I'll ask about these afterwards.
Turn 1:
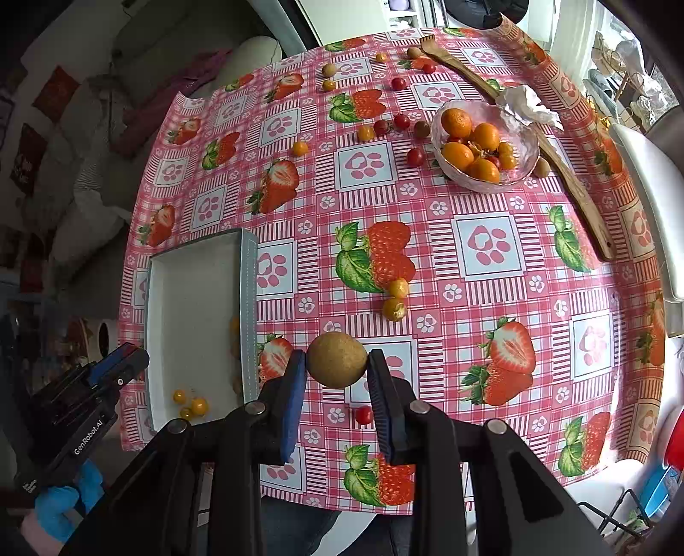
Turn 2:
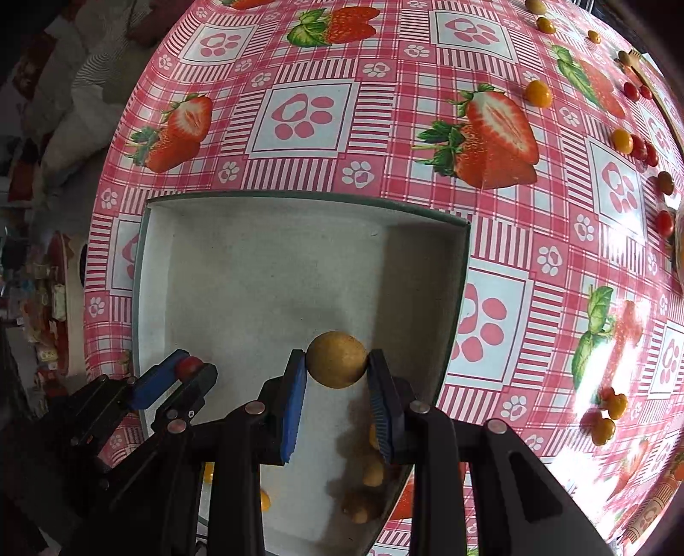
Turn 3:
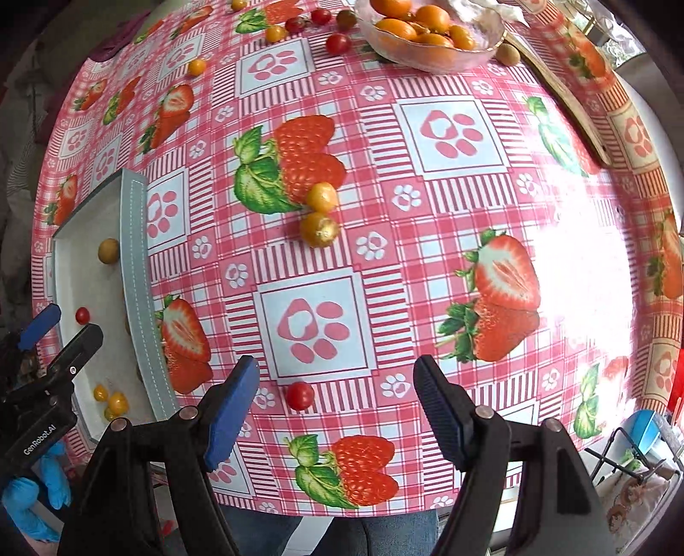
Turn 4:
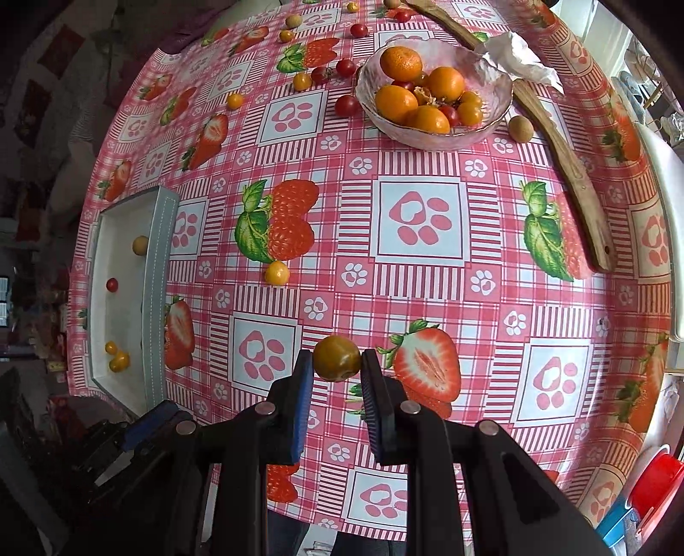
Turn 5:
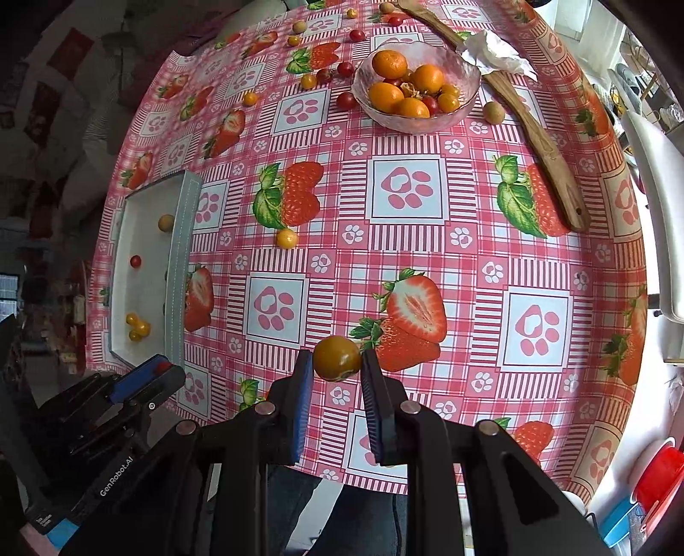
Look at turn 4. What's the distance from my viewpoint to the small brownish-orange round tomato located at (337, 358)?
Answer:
about 0.110m
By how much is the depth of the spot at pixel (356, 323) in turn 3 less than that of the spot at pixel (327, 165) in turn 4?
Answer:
0.044m
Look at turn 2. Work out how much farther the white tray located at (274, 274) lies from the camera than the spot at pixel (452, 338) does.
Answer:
about 0.055m
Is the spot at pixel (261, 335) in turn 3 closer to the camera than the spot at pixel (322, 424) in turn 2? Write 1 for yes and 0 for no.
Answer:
0
